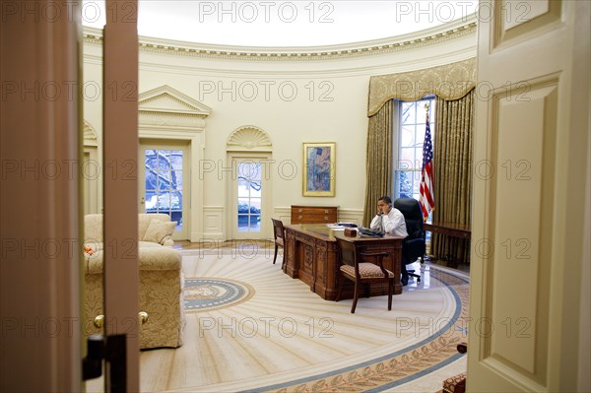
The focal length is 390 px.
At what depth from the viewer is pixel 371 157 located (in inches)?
382

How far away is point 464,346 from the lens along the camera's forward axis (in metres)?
2.13

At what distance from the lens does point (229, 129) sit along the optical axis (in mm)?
10406

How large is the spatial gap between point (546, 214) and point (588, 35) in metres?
0.55

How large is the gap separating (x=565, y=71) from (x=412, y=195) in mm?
8463

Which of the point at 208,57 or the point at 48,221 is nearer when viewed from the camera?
the point at 48,221

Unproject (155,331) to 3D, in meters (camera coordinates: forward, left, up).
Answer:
(3.76, 1.34, -1.29)

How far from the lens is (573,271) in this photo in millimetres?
1210

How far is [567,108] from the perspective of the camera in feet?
3.94

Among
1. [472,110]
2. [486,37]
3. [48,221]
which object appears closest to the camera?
[48,221]

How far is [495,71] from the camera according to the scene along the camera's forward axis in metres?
1.52

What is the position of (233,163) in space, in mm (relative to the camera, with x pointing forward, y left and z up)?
(10656, 1671, 882)

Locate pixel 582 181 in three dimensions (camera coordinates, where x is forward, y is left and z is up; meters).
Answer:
(1.19, -0.87, 0.04)

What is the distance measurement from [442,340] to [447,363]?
61cm

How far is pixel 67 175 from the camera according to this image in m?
0.96

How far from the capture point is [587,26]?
1.17 meters

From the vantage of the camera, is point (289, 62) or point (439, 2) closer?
point (439, 2)

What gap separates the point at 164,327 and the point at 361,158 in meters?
7.34

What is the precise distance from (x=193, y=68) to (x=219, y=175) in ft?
9.47

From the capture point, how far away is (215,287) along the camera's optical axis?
6105mm

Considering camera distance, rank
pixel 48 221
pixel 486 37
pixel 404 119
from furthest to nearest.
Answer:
1. pixel 404 119
2. pixel 486 37
3. pixel 48 221

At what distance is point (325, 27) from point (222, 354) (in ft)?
29.1

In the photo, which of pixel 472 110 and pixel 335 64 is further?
pixel 335 64
